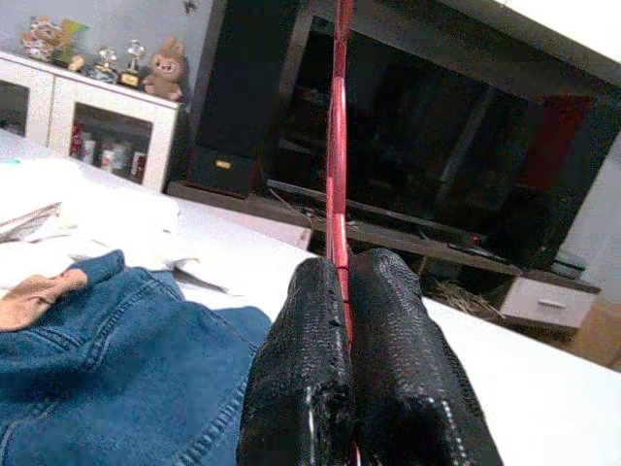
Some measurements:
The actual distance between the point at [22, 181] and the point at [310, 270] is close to 45.8 cm.
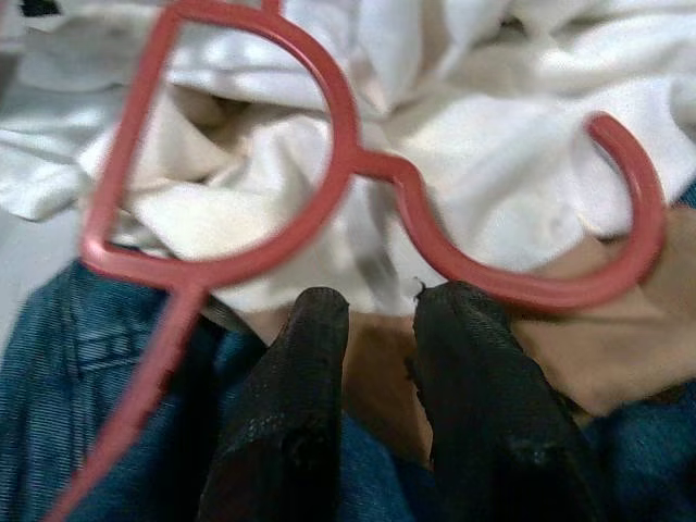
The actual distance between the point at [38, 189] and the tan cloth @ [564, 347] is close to 23.0 cm.
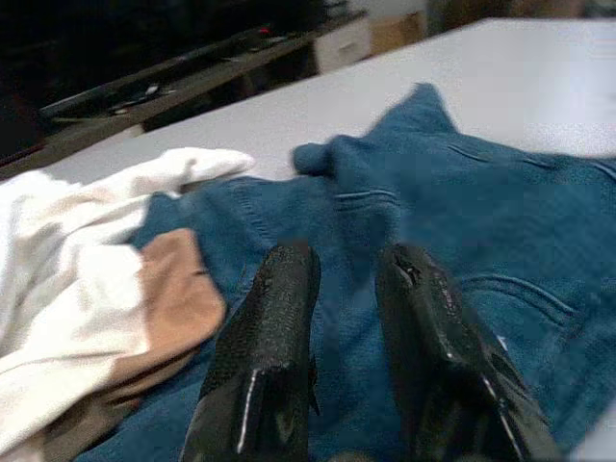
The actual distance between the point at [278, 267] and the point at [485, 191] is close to 16.2 cm.
